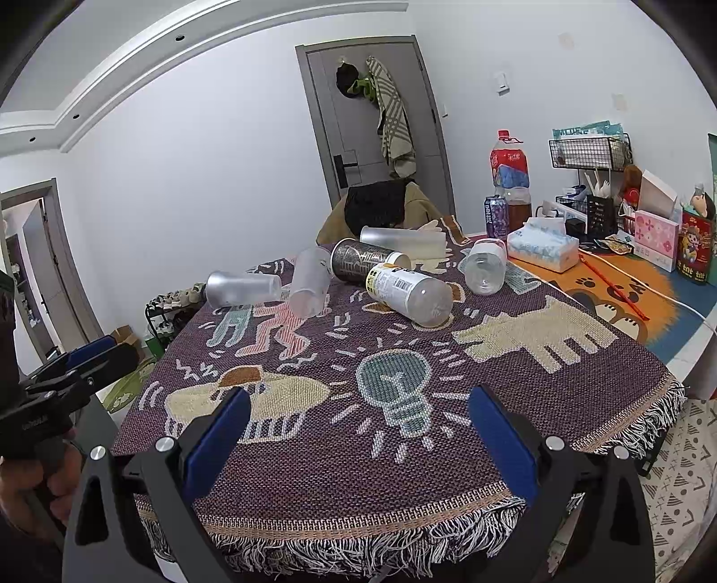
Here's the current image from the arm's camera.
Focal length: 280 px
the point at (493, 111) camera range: 101.4 cm
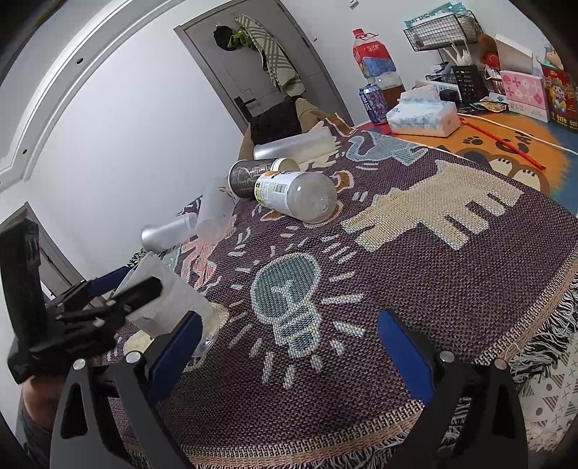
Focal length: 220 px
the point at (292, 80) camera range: 133.9 cm
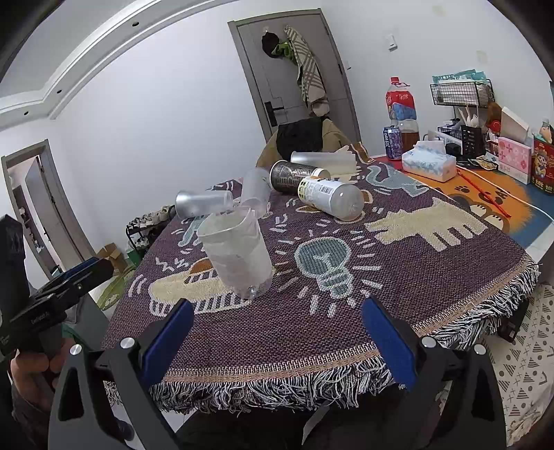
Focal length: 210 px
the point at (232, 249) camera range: 21.9 cm
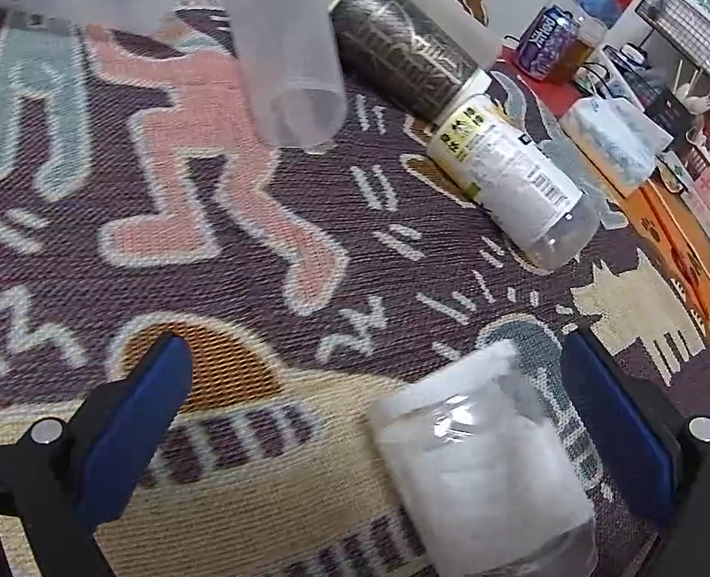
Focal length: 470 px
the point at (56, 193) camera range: 18.6 cm
